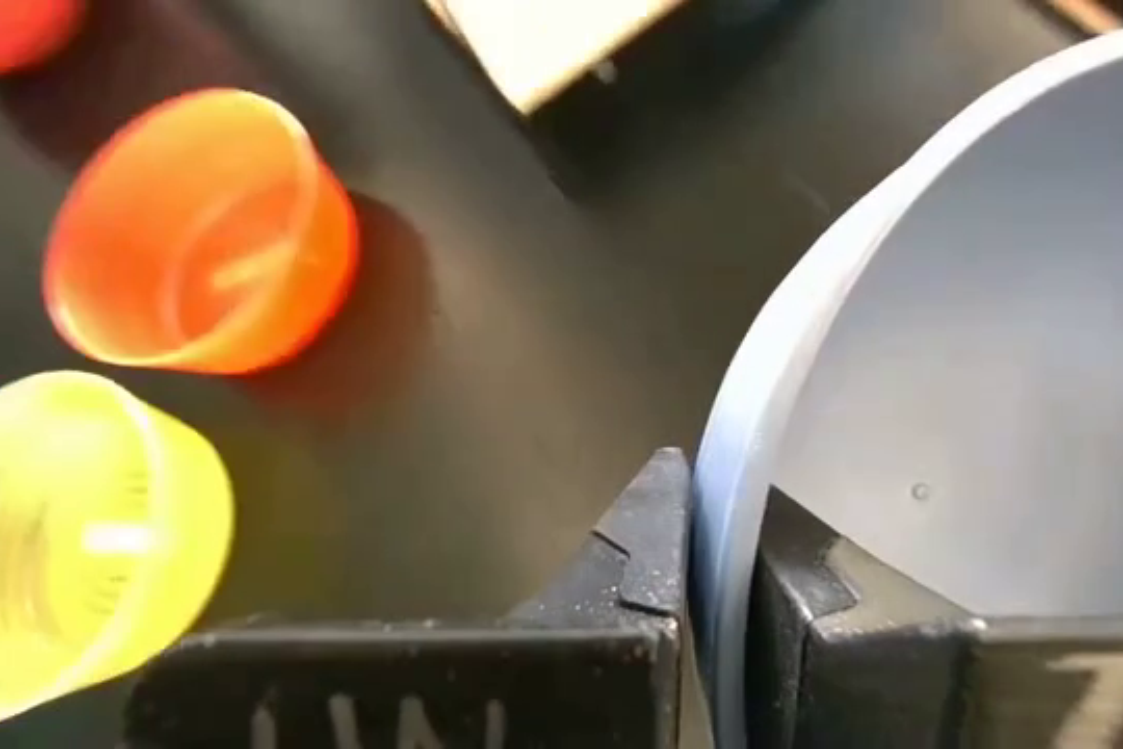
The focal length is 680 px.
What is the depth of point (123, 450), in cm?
28.0
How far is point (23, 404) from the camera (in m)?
0.26
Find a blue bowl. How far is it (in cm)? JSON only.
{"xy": [1022, 375], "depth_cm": 12.9}
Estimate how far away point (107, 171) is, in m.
0.28
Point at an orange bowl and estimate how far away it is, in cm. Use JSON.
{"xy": [200, 229], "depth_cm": 30.9}
